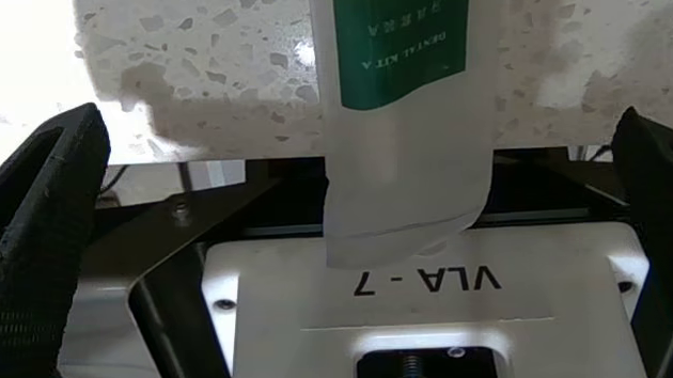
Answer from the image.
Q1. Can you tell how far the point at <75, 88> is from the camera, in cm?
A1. About 14.4cm from the camera.

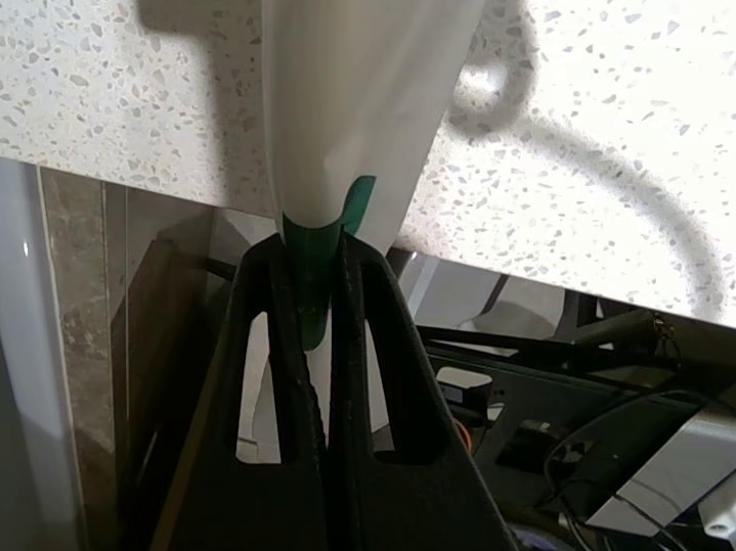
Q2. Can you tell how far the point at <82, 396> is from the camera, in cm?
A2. About 79.9cm from the camera.

